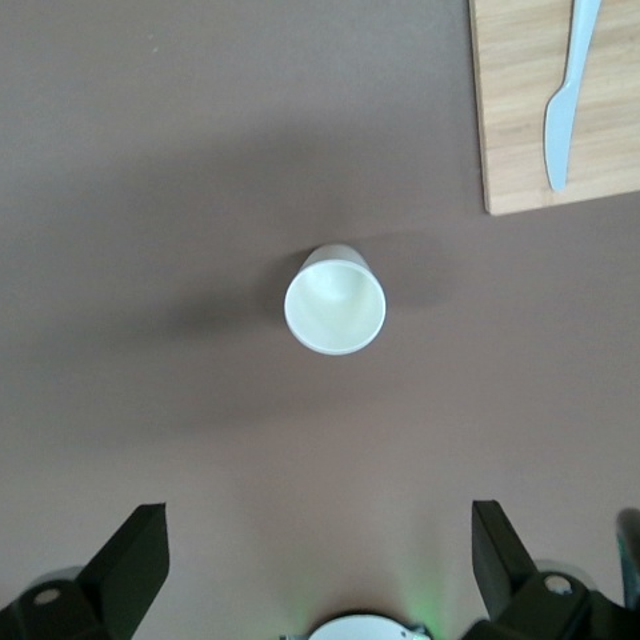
Fingertips: closer than 0.1 metres to the cup at <334, 296>?
no
